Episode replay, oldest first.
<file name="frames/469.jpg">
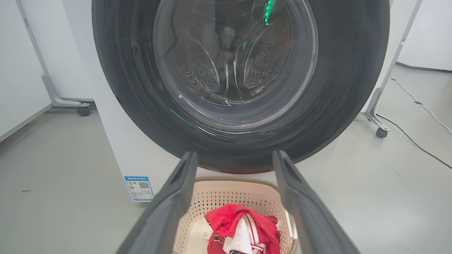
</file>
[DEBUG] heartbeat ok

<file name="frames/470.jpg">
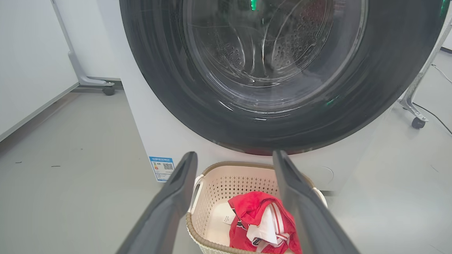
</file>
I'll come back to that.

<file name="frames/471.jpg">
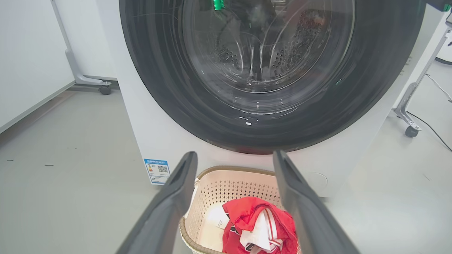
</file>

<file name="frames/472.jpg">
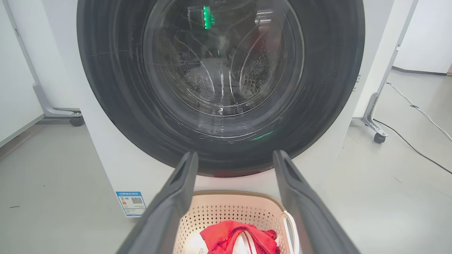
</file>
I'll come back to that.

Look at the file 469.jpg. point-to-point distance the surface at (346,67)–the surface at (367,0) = 9 cm
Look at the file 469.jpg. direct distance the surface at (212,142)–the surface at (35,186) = 53 cm
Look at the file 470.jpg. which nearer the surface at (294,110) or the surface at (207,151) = The surface at (294,110)
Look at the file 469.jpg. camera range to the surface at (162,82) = 42 cm
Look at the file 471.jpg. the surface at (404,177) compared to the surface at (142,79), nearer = The surface at (142,79)
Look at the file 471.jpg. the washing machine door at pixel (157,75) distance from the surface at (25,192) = 46 cm
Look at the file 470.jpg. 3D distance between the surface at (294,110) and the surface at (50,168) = 66 cm
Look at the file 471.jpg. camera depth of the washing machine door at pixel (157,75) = 39 cm
